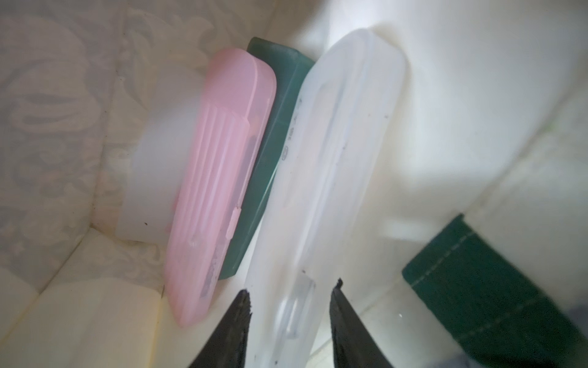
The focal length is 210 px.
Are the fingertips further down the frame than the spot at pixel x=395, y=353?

no

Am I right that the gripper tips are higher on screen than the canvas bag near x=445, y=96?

no

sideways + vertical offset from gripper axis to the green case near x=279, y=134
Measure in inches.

left by 0.4, then up by 1.9

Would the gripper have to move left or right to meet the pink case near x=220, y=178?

left

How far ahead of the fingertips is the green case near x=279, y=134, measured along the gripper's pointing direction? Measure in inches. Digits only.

3.7

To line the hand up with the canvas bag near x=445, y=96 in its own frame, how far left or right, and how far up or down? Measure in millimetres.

right by 72, then up by 79

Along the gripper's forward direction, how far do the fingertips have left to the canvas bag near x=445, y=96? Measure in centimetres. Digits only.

4.0

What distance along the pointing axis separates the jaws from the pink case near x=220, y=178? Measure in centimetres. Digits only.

8.5

